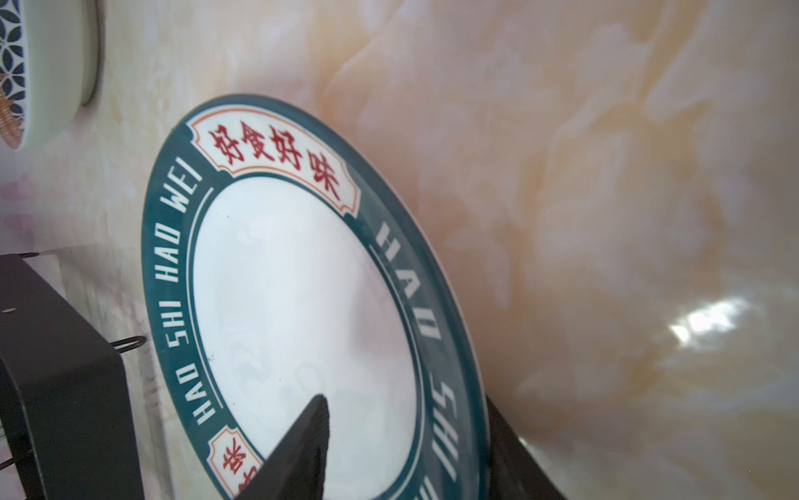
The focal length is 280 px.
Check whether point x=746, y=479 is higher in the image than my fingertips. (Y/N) N
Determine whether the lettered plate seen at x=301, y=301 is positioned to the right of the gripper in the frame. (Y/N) N
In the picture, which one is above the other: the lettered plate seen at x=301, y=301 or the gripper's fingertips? the lettered plate seen at x=301, y=301
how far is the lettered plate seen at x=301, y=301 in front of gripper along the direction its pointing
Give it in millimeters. 36 mm
